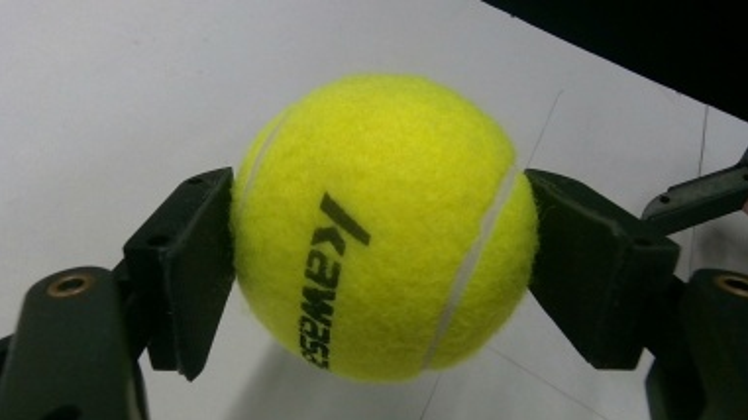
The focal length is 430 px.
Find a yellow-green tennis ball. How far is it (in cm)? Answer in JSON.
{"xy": [385, 214], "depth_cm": 7.6}
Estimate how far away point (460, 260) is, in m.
0.078
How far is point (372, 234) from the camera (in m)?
0.076
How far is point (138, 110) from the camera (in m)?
0.203
